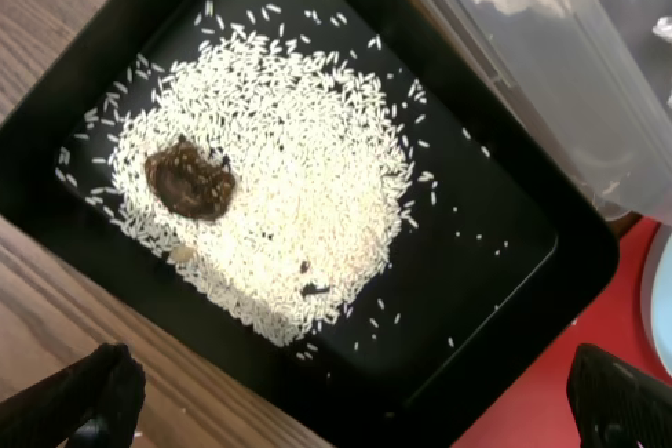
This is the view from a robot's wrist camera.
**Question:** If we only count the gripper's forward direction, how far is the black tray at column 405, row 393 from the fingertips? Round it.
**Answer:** 0.13m

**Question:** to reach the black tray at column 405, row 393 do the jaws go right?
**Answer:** Yes

